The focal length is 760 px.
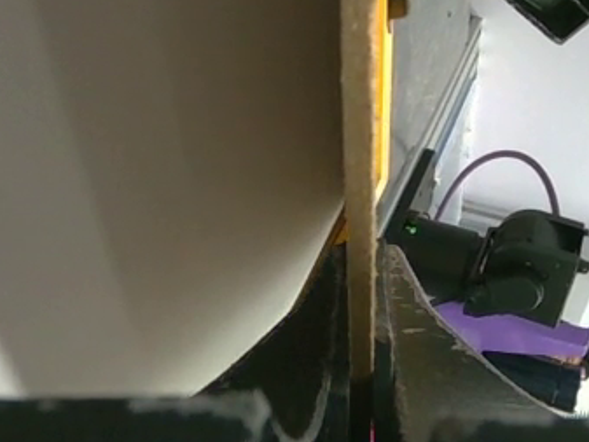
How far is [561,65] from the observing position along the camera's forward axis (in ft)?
2.624

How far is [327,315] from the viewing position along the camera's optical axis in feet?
0.340

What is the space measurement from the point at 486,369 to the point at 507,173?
0.878m

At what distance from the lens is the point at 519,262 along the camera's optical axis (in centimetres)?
57.0

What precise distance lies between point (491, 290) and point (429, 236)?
0.070m

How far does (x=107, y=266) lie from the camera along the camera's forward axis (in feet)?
0.840

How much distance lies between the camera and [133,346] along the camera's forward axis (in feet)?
0.944

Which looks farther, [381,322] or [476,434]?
[381,322]

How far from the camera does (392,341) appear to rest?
9.4 cm

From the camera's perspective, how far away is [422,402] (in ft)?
0.243

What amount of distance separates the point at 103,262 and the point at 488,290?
0.388 meters

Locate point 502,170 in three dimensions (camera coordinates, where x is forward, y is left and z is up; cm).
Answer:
(92.3, -26.1, 6.3)

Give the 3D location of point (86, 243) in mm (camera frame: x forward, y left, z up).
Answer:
(240, 63, -6)

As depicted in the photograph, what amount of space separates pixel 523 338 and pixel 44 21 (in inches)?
25.25

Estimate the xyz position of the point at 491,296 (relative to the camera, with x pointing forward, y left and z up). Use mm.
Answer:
(577, -153, -58)

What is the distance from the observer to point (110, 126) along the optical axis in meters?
0.237

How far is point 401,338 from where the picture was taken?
0.312 feet

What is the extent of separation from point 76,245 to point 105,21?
0.067 metres

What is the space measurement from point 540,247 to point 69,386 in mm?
407
